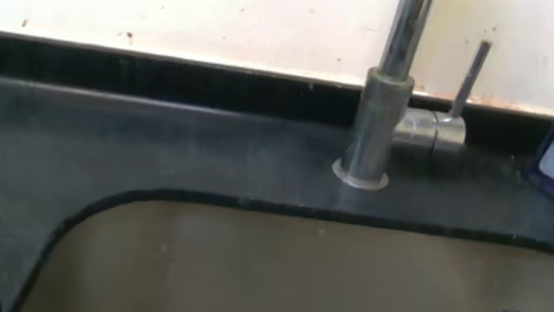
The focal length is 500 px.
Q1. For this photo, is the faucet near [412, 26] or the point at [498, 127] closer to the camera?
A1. The faucet near [412, 26] is closer to the camera.

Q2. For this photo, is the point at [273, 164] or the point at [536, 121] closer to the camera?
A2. The point at [273, 164] is closer to the camera.

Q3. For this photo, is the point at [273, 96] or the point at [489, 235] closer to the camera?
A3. The point at [489, 235] is closer to the camera.

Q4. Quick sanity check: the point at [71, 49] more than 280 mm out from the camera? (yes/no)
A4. yes

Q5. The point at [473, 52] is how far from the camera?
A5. Around 488 mm.

